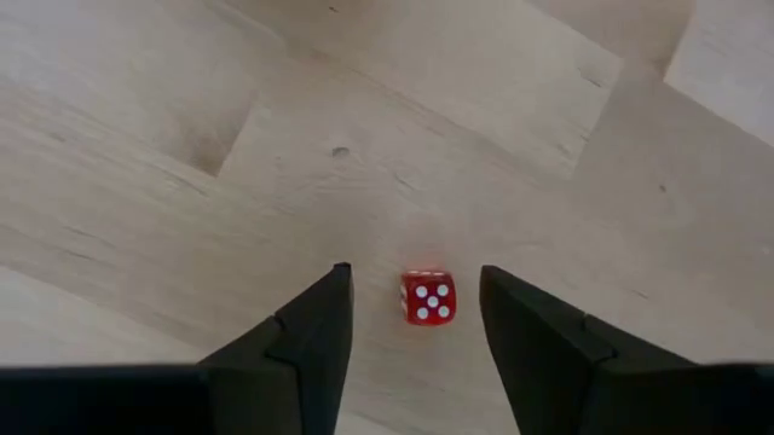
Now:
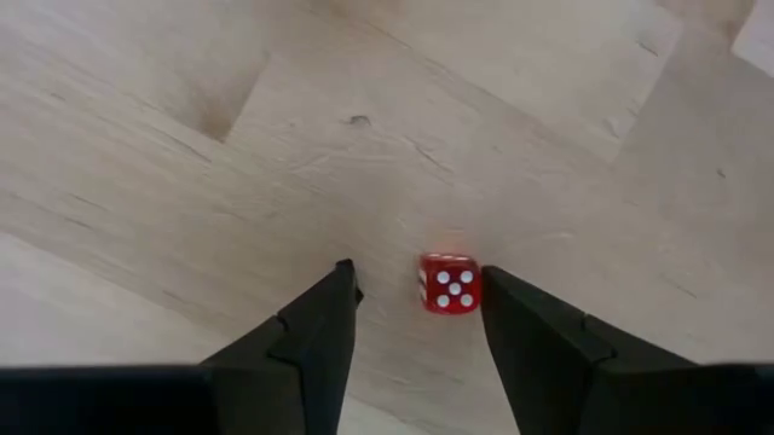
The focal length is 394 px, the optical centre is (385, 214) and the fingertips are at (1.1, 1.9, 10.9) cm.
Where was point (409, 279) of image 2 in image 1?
[391, 294]
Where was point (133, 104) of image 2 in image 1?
[131, 144]
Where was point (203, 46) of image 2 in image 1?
[195, 89]
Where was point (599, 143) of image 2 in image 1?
[555, 164]
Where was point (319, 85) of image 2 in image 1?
[303, 122]
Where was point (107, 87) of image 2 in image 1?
[109, 130]
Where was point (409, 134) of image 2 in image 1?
[386, 163]
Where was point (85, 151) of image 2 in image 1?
[89, 188]
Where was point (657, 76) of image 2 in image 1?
[603, 105]
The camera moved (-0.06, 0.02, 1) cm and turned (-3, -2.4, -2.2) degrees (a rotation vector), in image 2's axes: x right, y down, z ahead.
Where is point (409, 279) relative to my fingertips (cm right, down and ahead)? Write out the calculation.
In image 1: (391, 294)
Lens distortion: small
Without the rotation = (391, 294) rotated by (3, 2.4, 2.2) degrees = (405, 273)
Disparity in y = 273 − 279 = -6 px, too small to triangulate
Depth by eye ≈ 10.6 cm
Right of the camera = (x − centre x) × depth / focal length = (409 − 385) × 10.6 / 394 = 0.6 cm
Down from the camera = (y − centre y) × depth / focal length = (279 − 214) × 10.6 / 394 = 1.7 cm
Offset = (right, down, depth) − fingertips = (0.6, 1.7, 10.6) − (1.1, 1.9, 10.9) = (-0.5, -0.2, -0.3) cm
Would closing now pinch that exact spot? yes
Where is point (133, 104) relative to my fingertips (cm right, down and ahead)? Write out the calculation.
In image 1: (131, 144)
Lens distortion: small
Without the rotation = (131, 144) rotated by (3, 2.4, 2.2) degrees = (154, 115)
Disparity in x = 154 − 133 = 21 px
Pixels from centre = 154 − 385 = -231 px
Depth = (focal length × move right − pixels from centre × move ahead) / disparity = (394 × (-0.06) − (-231) × 1) / 21 = (-23.64 − (-231)) / 21 = 207.36 / 21 = 9.9 cm
Right of the camera = (x − centre x) × depth / focal length = (133 − 385) × 9.9 / 394 = -6.3 cm
Down from the camera = (y − centre y) × depth / focal length = (104 − 214) × 9.9 / 394 = -2.8 cm
Offset = (right, down, depth) − fingertips = (-6.3, -2.8, 9.9) − (1.1, 1.9, 10.9) = (-7.4, -4.7, -1.0) cm
Would closing now pinch that exact spot? no
